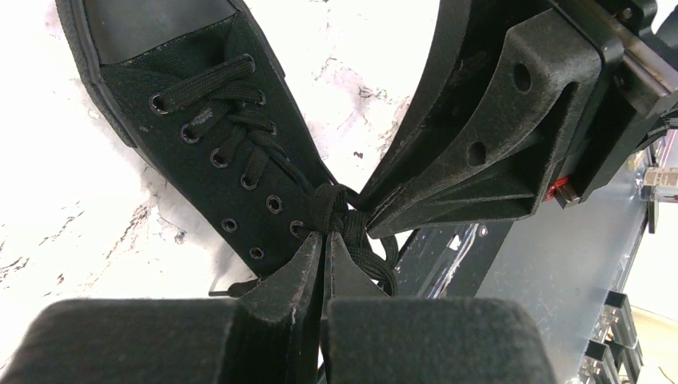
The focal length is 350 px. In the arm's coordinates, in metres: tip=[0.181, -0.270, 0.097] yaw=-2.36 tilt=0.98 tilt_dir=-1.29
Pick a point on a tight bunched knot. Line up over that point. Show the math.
Tight bunched knot: at (329, 206)
Going straight down, the gripper lands at: (295, 231)
Error right in the picture ~ 0.004 m
Error up in the picture ~ 0.014 m
Picture right, in the arm's axes = (cos(yaw), sin(yaw)) = (cos(-2.36), sin(-2.36)) = (-0.710, -0.704)
Picture up, in the arm's axes = (-sin(yaw), cos(yaw)) = (0.704, -0.710)
Move = error right * picture right + error up * picture up = 0.004 * (-0.710, -0.704) + 0.014 * (0.704, -0.710) = (0.007, -0.013) m
New position = tip + move = (0.181, -0.270) + (0.007, -0.013) = (0.188, -0.283) m
Distance to move = sqrt(0.007**2 + (-0.013)**2) = 0.015 m
Lined up already (within 0.02 m)? 0.015 < 0.02, so yes
